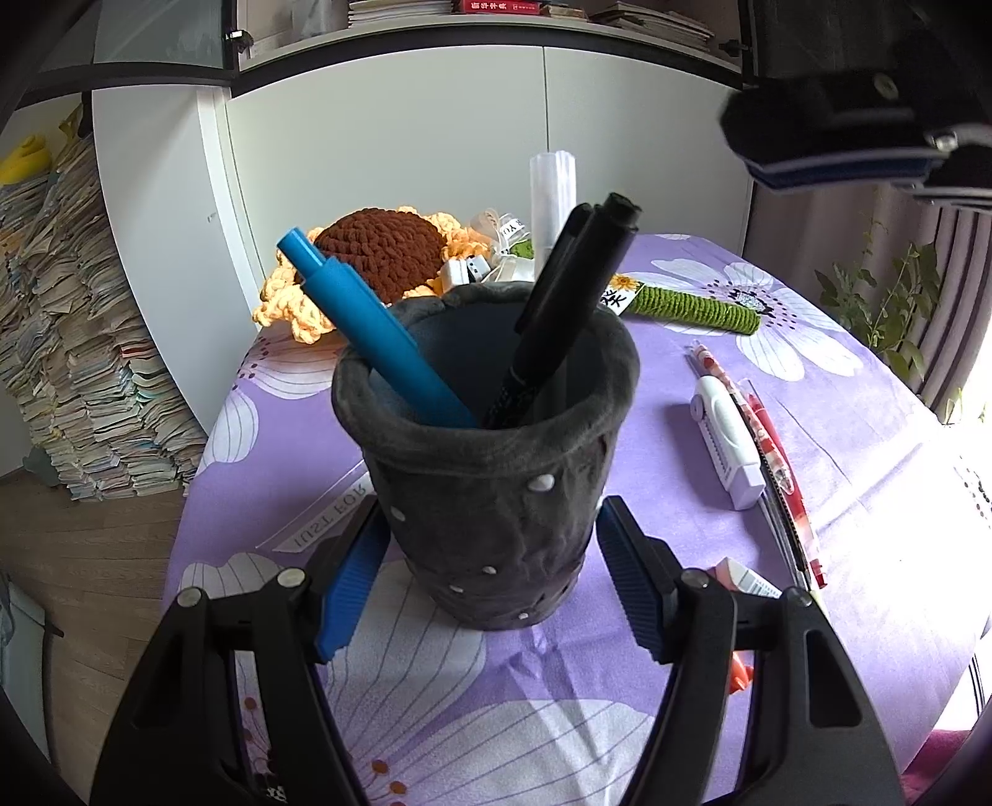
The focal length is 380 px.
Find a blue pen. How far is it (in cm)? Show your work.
Position in the image: (365, 323)
Edges: (356, 350), (395, 317)
Size in pixels = sqrt((395 - 356)**2 + (350 - 317)**2) = 51 px
Physical size ~ 1.1 cm
Distance from the camera = focal length * physical size / size in pixels = 380 * 1.1 / 51 = 8.2 cm
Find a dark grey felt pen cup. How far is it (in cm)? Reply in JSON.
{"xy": [490, 470], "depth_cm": 6.2}
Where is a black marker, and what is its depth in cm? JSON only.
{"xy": [563, 297], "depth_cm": 7.0}
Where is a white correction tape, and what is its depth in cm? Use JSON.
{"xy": [726, 434], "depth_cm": 16.1}
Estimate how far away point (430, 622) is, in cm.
12.6
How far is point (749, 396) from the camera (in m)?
0.204
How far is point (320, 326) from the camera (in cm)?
23.3
